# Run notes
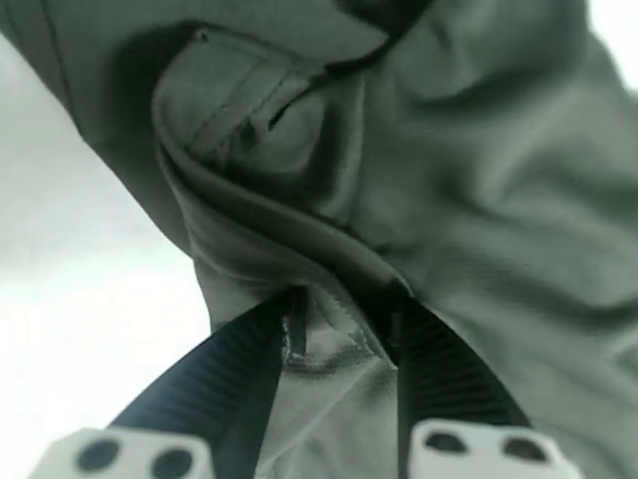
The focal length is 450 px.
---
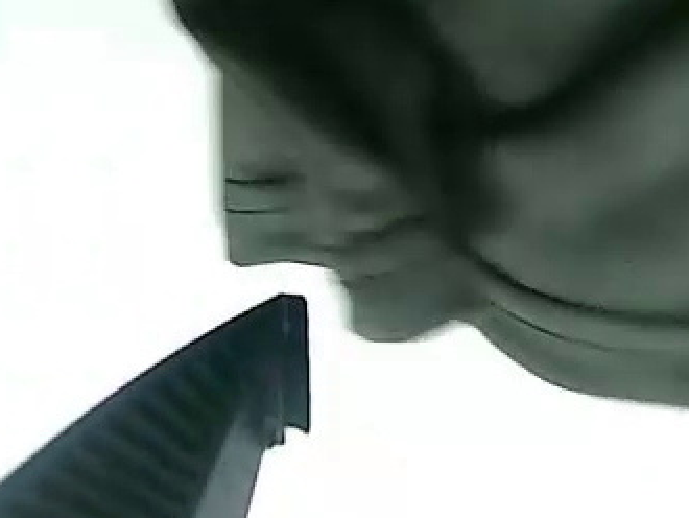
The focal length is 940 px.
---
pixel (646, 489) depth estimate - 21.3 cm
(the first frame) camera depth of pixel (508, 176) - 11.4 cm
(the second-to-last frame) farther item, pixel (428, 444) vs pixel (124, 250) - Pixel (124, 250)
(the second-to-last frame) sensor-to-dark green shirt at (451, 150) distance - 11.1 cm
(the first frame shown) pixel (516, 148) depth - 11.0 cm
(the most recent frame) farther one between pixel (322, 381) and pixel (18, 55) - Pixel (322, 381)
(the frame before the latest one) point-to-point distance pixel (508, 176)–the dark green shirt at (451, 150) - 1.7 cm
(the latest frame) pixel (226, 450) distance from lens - 10.7 cm
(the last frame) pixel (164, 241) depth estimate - 20.2 cm
